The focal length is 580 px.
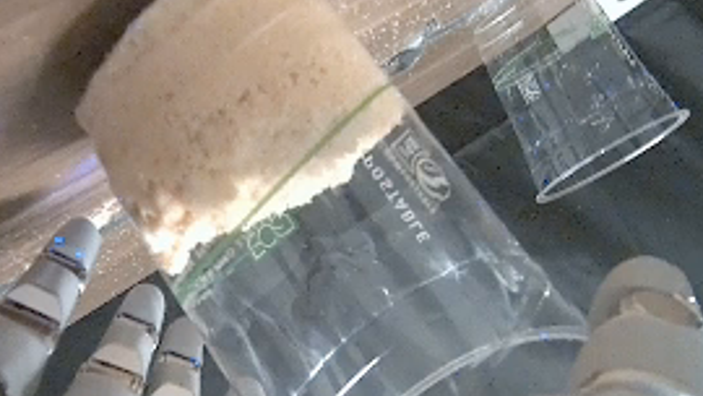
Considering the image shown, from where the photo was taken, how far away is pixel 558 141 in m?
0.425

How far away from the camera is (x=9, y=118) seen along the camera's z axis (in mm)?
128

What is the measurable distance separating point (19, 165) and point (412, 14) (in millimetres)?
218

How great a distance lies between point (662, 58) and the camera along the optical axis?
0.977 metres

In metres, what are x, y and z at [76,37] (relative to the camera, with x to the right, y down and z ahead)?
(-0.059, -0.031, 0.122)

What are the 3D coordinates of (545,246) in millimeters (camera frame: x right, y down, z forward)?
(231, 62, 769)

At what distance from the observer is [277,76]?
4.31 inches

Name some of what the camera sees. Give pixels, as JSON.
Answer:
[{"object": "sugar cup", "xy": [344, 295]}, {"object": "clear cup", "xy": [589, 87]}]

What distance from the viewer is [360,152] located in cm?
11.1

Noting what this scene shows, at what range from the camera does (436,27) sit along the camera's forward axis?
38.8cm

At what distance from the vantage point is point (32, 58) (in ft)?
0.380

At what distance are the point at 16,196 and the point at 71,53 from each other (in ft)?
0.213

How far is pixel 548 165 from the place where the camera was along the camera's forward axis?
1.419 feet

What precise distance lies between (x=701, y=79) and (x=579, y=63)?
683mm
